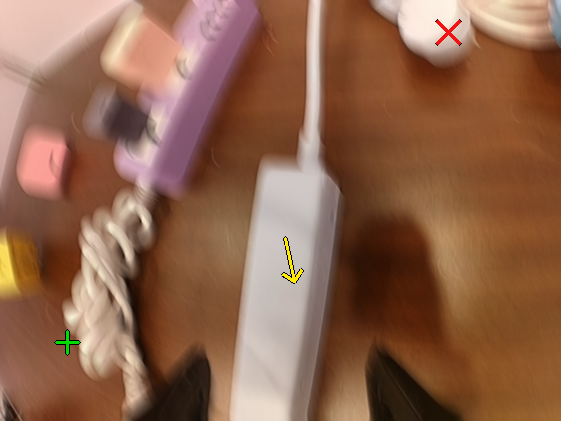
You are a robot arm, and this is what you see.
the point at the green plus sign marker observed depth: 240 mm.
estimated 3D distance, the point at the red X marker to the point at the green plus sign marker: 407 mm.
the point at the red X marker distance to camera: 104 mm.
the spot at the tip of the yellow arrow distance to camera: 110 mm.
